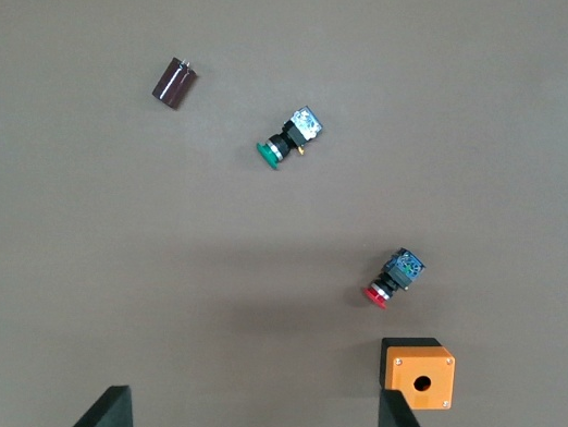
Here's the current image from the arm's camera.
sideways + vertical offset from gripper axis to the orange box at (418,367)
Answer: 7.0in right, then 5.3in down.
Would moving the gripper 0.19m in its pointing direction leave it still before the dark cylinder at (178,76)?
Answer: Yes.
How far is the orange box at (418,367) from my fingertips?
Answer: 16.2in.
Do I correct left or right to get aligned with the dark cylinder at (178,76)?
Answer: Left.
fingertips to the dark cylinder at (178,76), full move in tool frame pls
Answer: 4.4in left, then 8.5in up, then 14.0in forward.
